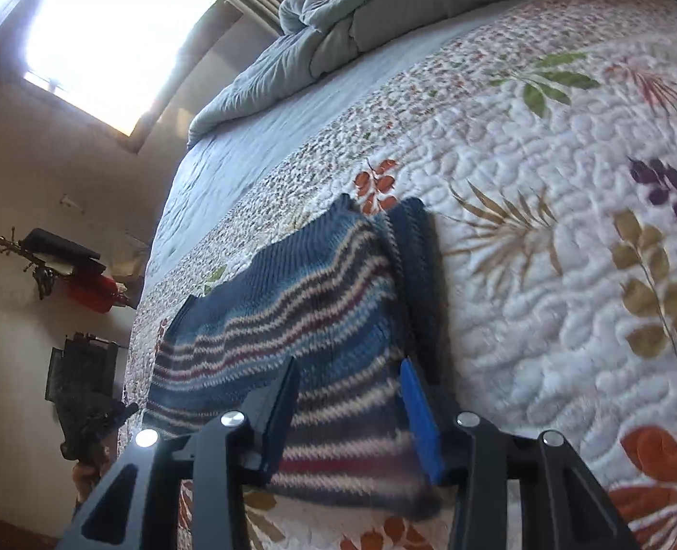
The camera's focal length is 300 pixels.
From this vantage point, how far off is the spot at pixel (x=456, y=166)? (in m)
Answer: Looks like 0.237 m.
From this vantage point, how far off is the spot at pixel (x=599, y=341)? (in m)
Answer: Looks like 0.113 m.
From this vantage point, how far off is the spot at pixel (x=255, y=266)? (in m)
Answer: Looks like 0.361 m.
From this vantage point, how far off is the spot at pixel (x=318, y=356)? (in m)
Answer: Looks like 0.211 m.
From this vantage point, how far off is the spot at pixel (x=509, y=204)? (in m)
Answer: Looks like 0.186 m.
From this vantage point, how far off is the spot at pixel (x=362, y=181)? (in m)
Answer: Looks like 0.323 m.
